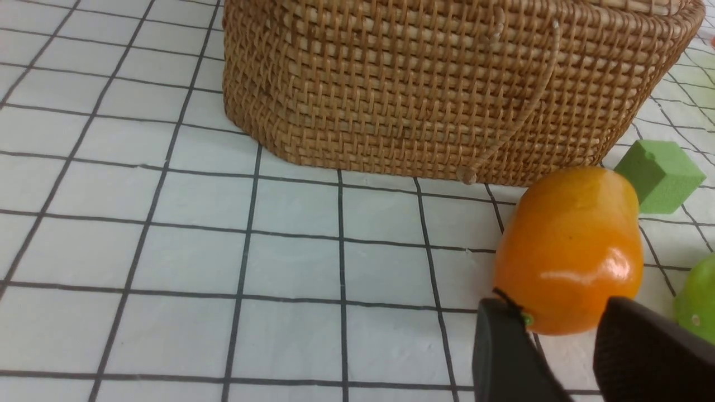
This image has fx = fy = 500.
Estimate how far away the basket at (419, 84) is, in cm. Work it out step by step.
Real size ≈ 25.5 cm
Edges: (223, 92), (651, 92)
Apparent size = 651 - 223 = 428 px
Distance from the camera = focal length * real size / apparent size = 500 * 25.5 / 428 = 29.8 cm
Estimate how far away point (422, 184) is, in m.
0.32
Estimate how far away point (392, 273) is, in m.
0.27
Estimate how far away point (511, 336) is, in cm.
9.4
